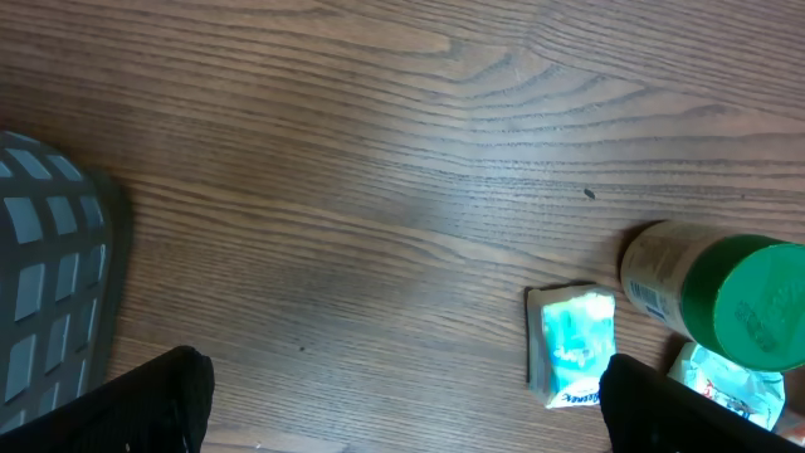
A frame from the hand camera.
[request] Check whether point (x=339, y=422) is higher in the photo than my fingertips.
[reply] No.
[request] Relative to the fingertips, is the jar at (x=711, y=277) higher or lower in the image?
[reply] The jar at (x=711, y=277) is higher in the image.
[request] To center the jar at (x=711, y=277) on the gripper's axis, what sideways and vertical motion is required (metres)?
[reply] Move 0.153 metres right and 0.038 metres down.
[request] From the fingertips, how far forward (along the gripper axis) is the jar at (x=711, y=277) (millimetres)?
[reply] Estimated 99 millimetres.
